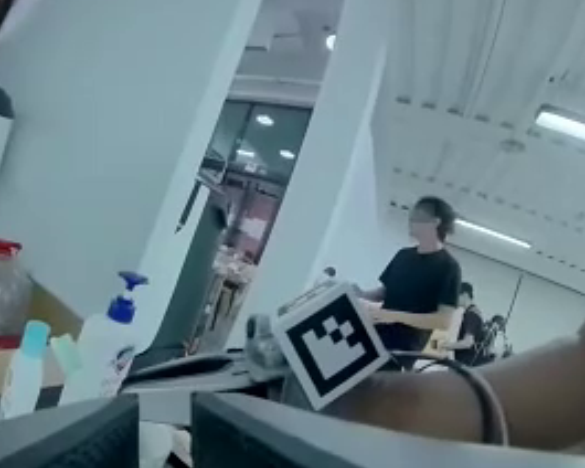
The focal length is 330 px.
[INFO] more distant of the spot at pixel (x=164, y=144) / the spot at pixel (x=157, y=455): the spot at pixel (x=164, y=144)
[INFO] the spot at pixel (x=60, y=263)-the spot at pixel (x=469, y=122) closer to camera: the spot at pixel (x=60, y=263)
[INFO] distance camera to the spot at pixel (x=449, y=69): 249 centimetres
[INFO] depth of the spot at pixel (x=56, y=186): 90 centimetres
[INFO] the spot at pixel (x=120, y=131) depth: 86 centimetres
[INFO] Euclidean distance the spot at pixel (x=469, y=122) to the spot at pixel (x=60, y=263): 337 centimetres
